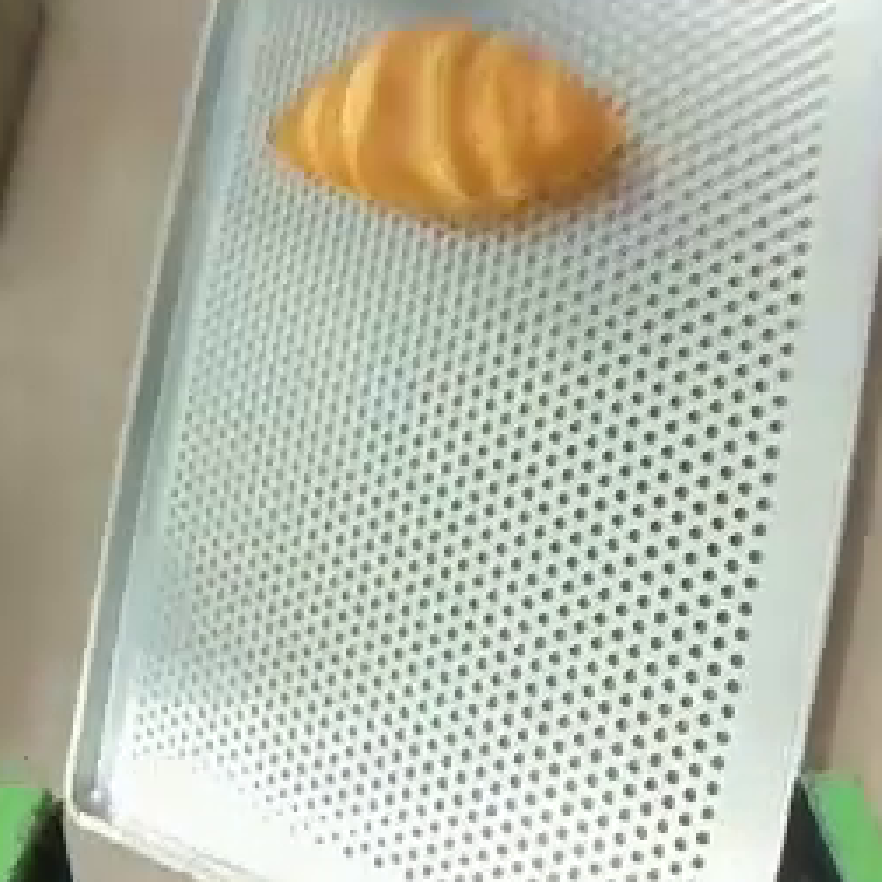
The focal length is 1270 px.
Is the arm more likely to bump nearby things while moving the perforated metal tray at [460, 635] than while moving the golden croissant? Yes.
At the same distance, could all of the golden croissant be captured in a frame sized to just contain the perforated metal tray at [460, 635]? Yes.
